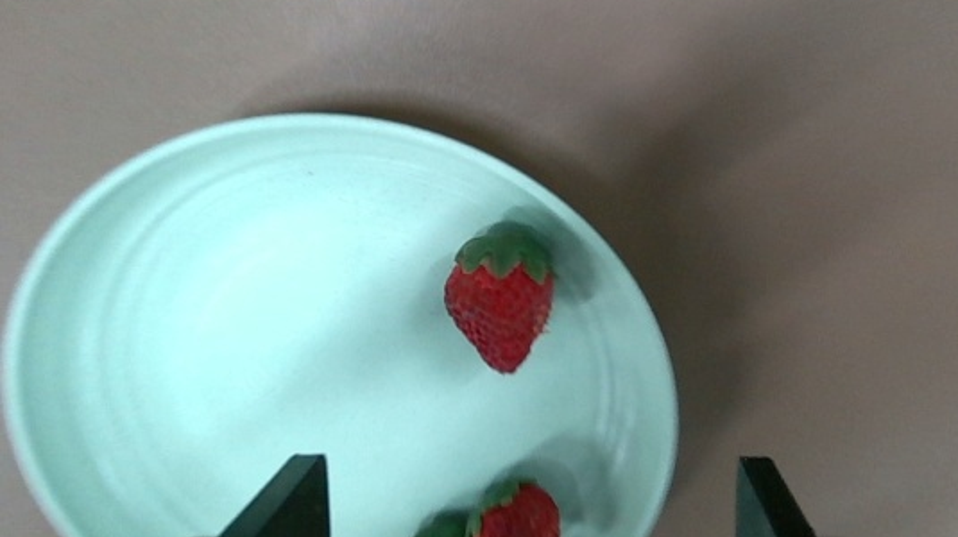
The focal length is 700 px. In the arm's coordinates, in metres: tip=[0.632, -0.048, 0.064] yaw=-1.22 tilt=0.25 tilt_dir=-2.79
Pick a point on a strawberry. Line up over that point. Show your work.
Strawberry: pixel (498, 287)
Going straight down, the gripper lands at: (545, 339)
Gap right in the image ≈ -0.011 m
Gap up in the image ≈ 0.029 m
Image right, in the arm's axes = (cos(yaw), sin(yaw)) = (cos(-1.22), sin(-1.22)) = (0.344, -0.939)
Image up, in the arm's axes = (-sin(yaw), cos(yaw)) = (0.939, 0.344)
Move = gap right · image right + gap up · image up = -0.011 · (0.344, -0.939) + 0.029 · (0.939, 0.344) = (0.023, 0.020) m
Goal = tip + move = (0.632, -0.048) + (0.023, 0.020) = (0.655, -0.028) m
Length of the move = √(0.023² + 0.020²) = 0.030 m
Already lined up (within 0.02 m)? 0.030 ≥ 0.02, so no
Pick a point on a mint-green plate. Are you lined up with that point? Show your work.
Mint-green plate: pixel (228, 310)
Going straight down, the gripper lands at: (545, 339)
Gap right in the image ≈ -0.100 m
Gap up in the image ≈ 0.012 m
Image right, in the arm's axes = (cos(yaw), sin(yaw)) = (cos(-1.22), sin(-1.22)) = (0.344, -0.939)
Image up, in the arm's axes = (-sin(yaw), cos(yaw)) = (0.939, 0.344)
Move = gap right · image right + gap up · image up = -0.100 · (0.344, -0.939) + 0.012 · (0.939, 0.344) = (-0.023, 0.098) m
Goal = tip + move = (0.632, -0.048) + (-0.023, 0.098) = (0.609, 0.050) m
Length of the move = √((-0.023)² + 0.098²) = 0.101 m
Lined up (within 0.02 m)? 0.101 ≥ 0.02, so no
